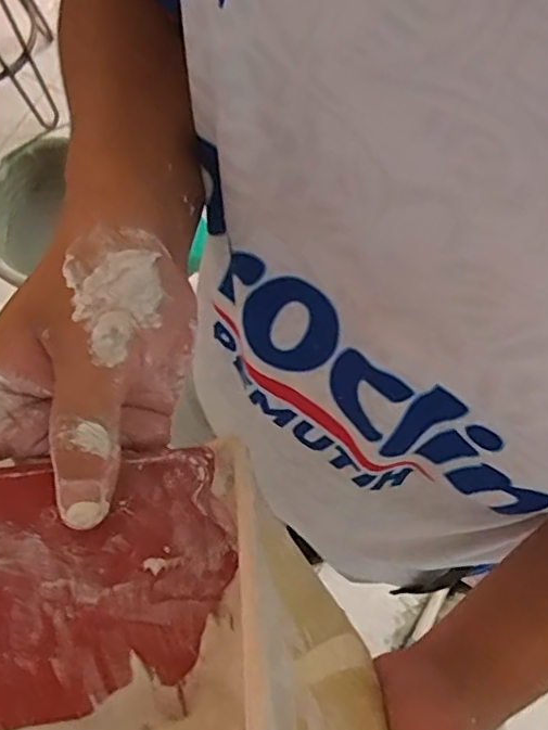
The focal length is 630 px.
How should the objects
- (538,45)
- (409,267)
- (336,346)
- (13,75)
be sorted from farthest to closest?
(13,75), (336,346), (409,267), (538,45)

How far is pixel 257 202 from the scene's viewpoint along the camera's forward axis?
0.925 feet

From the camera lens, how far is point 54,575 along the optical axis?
0.198 metres

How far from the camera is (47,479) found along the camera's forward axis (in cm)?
21.5

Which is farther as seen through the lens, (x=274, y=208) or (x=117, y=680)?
(x=274, y=208)

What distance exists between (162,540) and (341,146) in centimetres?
15.4

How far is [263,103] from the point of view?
0.250m

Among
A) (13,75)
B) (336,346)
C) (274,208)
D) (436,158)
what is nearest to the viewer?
(436,158)

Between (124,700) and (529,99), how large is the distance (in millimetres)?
214

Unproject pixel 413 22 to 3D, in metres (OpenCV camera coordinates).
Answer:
(0.040, -0.097, 0.192)

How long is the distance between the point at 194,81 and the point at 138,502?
18.6cm

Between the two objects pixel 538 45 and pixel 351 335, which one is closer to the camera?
pixel 538 45

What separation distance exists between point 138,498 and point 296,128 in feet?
0.489

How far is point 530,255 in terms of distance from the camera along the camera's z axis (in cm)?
20.4

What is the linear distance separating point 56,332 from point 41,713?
118 mm

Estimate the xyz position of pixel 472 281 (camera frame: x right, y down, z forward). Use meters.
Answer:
(0.068, -0.028, 0.221)

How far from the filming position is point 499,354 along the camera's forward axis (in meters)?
0.229

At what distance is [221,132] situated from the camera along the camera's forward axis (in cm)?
27.3

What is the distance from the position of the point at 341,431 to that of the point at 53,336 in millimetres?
180

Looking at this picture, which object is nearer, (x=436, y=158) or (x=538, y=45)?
(x=538, y=45)

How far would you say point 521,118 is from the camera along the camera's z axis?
188 mm

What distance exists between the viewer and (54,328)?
0.208 metres

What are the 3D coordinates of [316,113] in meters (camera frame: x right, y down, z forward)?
(0.015, -0.087, 0.232)
